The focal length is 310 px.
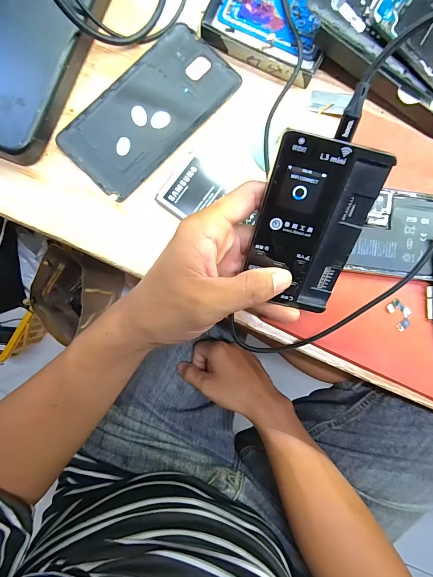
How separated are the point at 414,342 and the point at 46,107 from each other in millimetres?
343

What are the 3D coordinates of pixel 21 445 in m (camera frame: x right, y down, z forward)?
(-0.150, 0.120, 0.241)

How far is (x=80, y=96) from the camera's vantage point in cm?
25.9

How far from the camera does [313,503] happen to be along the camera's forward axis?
31.6cm

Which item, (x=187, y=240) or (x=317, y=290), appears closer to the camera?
(x=187, y=240)

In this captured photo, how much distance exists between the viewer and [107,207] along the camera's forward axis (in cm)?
25.2

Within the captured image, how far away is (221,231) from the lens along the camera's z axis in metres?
0.187

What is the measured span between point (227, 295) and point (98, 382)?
123 mm

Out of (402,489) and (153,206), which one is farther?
(402,489)

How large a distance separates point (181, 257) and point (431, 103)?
9.76 inches

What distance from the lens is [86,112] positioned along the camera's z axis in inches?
10.10

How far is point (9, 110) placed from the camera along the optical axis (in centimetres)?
23.1

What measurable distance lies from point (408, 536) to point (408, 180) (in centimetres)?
136.3

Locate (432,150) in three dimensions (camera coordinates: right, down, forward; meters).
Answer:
(0.178, -0.114, 0.256)

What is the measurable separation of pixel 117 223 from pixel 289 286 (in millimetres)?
147

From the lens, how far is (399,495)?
1.087 ft

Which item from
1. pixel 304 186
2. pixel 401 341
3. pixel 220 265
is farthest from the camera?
pixel 401 341

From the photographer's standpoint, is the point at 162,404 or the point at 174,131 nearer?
the point at 174,131

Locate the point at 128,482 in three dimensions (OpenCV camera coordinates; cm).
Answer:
(-10.0, 22.3, 36.1)

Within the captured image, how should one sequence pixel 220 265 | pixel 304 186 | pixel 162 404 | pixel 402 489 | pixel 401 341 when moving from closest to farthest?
pixel 304 186, pixel 220 265, pixel 401 341, pixel 402 489, pixel 162 404

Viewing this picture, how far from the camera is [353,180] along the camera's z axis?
0.175 m

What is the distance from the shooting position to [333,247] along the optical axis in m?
0.197

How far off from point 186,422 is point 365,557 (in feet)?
0.747
